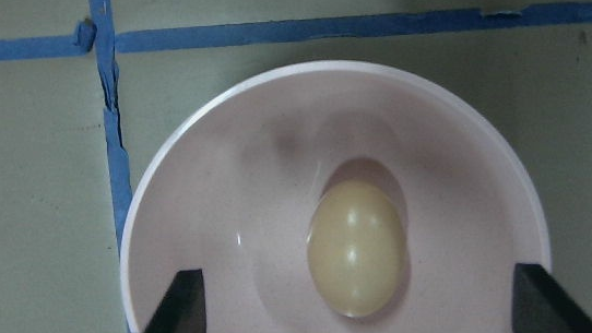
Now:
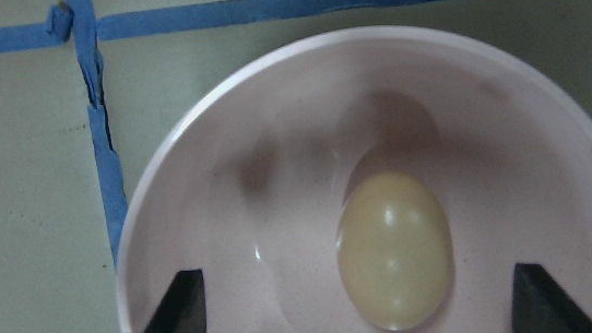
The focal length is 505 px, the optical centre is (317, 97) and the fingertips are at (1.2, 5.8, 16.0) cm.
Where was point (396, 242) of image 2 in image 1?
[356, 241]
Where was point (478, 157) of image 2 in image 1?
[434, 172]
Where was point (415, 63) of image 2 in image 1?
[382, 89]
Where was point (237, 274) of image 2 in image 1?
[221, 260]
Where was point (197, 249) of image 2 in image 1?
[189, 237]
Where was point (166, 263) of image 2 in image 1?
[161, 246]
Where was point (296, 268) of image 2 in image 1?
[273, 258]
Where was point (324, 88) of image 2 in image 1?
[305, 106]
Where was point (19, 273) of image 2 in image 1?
[35, 250]
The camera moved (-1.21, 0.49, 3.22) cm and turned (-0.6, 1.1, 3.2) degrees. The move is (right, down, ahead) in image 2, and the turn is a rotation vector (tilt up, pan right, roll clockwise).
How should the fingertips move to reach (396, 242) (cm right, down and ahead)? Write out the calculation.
Match in image 1: (356, 241)
Lens distortion: small
Without the rotation = (356, 241) rotated by (0.6, -1.1, -3.2) degrees = (354, 233)
Shift in x = 354 - 396 = -42 px
Pixels from centre = 354 - 317 = 37 px
Depth = (focal length * move right - pixels from centre * move ahead) / shift = (505 * (-1.21) - 37 * 3.22) / (-42) = (-611.05 - 119.14) / (-42) = -730.19 / (-42) = 17.4 cm
Right of the camera = (x - centre x) * depth / focal length = (396 - 317) * 17.4 / 505 = 2.7 cm
Down from the camera = (y - centre y) * depth / focal length = (242 - 97) * 17.4 / 505 = 5.0 cm
From the fingertips = (right, down, depth) - fingertips = (2.7, 5.0, 17.4) - (1.2, 5.8, 16.0) = (1.5, -0.8, 1.4) cm
If I closed now, would that point be between the fingertips? maybe
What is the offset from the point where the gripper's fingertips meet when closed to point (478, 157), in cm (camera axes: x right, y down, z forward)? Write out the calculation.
Match in image 1: (434, 172)
Lens distortion: small
Without the rotation = (434, 172) rotated by (0.6, -1.1, -3.2) degrees = (427, 160)
Shift in x = 427 - 478 = -51 px
Pixels from centre = 427 - 317 = 110 px
Depth = (focal length * move right - pixels from centre * move ahead) / shift = (505 * (-1.21) - 110 * 3.22) / (-51) = (-611.05 - 354.2) / (-51) = -965.25 / (-51) = 18.9 cm
Right of the camera = (x - centre x) * depth / focal length = (478 - 317) * 18.9 / 505 = 6.0 cm
Down from the camera = (y - centre y) * depth / focal length = (157 - 97) * 18.9 / 505 = 2.2 cm
From the fingertips = (right, down, depth) - fingertips = (6.0, 2.2, 18.9) - (1.2, 5.8, 16.0) = (4.8, -3.6, 2.9) cm
If I closed now, would that point be between the fingertips? no
